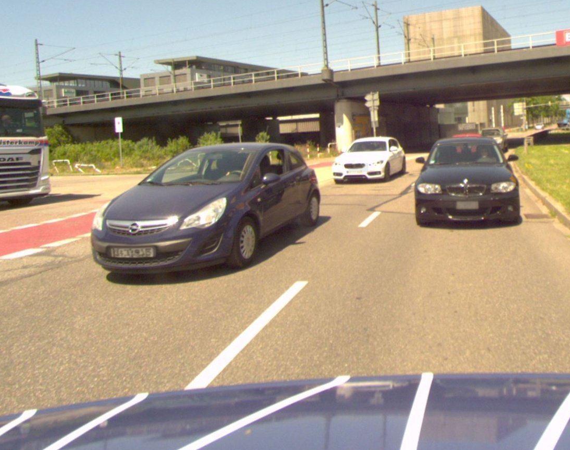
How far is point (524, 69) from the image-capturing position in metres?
29.4

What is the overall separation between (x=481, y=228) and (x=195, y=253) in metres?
4.63

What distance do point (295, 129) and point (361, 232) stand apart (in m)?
74.7

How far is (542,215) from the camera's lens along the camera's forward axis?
8170 mm

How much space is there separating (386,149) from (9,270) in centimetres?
1127

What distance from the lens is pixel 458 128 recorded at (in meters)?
71.6

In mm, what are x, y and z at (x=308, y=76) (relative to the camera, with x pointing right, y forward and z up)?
(2109, 41288, 12807)

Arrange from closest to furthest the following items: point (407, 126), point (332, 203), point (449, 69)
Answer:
point (332, 203)
point (449, 69)
point (407, 126)

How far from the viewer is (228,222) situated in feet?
19.4

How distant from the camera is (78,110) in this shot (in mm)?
64690

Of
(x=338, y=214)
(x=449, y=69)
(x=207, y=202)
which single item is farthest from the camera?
(x=449, y=69)

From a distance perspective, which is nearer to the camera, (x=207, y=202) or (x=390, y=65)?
(x=207, y=202)

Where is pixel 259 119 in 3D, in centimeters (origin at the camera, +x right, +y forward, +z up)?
(-342, 7630, 1612)

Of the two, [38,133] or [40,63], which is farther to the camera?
[40,63]

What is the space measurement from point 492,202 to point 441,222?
906 millimetres

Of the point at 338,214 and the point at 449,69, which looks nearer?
the point at 338,214

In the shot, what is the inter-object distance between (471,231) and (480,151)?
7.71ft

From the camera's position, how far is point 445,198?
23.0 ft

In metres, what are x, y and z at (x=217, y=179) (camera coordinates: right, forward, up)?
(-0.93, 8.02, 0.73)

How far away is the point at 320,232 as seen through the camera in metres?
8.57

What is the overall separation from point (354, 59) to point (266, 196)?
3310 cm

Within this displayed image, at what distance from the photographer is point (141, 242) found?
18.3 ft

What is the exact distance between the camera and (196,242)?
569cm
